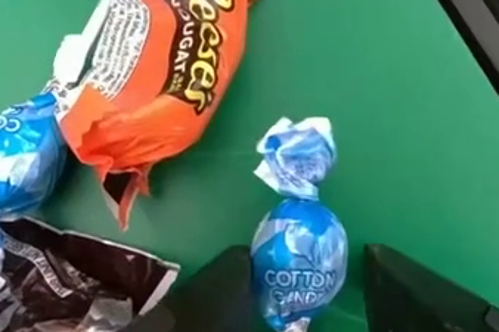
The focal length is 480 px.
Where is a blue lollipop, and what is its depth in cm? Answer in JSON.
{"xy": [298, 244], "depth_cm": 8.8}
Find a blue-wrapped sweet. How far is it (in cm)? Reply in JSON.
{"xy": [14, 163], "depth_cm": 9.2}
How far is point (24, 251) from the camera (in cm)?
9.7
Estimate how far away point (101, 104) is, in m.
0.091
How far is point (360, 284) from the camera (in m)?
0.106
